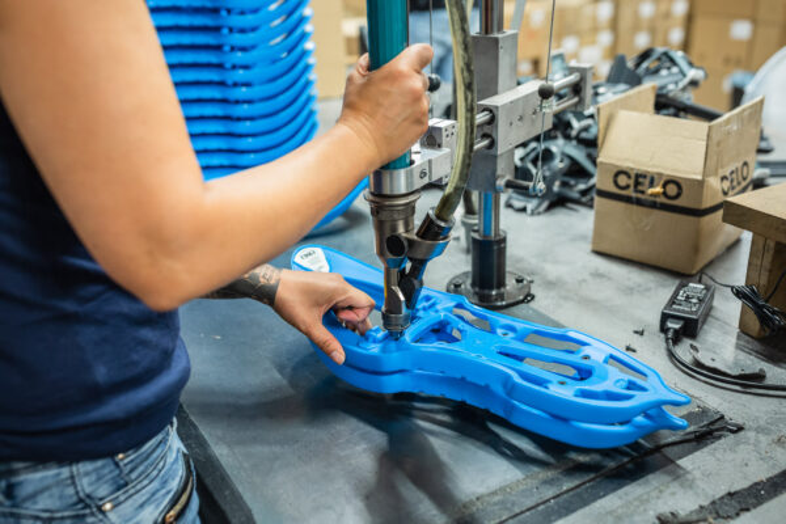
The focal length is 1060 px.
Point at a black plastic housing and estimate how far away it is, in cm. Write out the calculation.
Pixel: (688, 307)
Edges: (664, 332), (708, 284)
Size in pixels = √((708 − 664)² + (332 − 284)²) = 65 px
True size ≈ 9.0 cm
Distance = focal length × true size ÷ size in pixels = 1060 × 9.0 ÷ 65 = 146.8 cm
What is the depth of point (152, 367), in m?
1.008
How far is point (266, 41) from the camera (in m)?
1.737
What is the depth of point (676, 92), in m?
1.955
